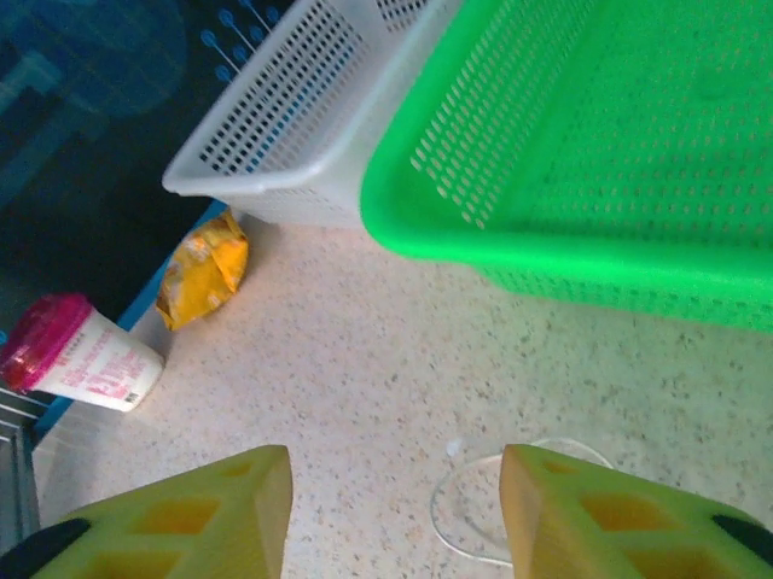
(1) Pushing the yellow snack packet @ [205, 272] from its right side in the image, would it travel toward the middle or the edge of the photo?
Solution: the edge
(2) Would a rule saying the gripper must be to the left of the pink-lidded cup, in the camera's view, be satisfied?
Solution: no
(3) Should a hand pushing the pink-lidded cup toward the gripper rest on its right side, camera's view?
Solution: no
